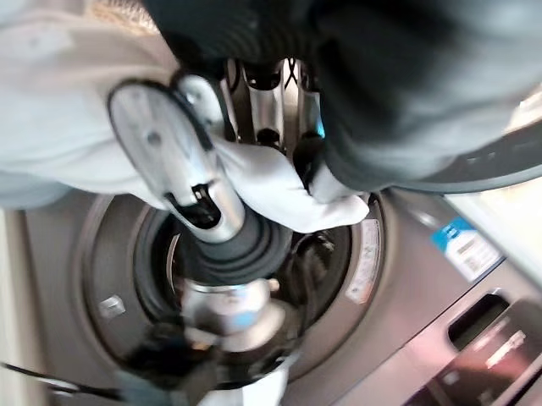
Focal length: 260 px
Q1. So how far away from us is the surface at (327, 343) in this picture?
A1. Around 33.1 cm

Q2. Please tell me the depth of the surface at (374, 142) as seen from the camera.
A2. Around 6.7 cm

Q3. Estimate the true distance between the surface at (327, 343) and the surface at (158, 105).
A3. Around 32.2 cm

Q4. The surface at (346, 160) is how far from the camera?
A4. Around 7.9 cm

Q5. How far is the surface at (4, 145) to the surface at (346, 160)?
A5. Around 13.9 cm

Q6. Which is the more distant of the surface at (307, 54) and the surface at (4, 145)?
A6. The surface at (4, 145)

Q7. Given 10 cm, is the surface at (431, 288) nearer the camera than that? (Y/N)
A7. N

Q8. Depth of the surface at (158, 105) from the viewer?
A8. Around 10.5 cm

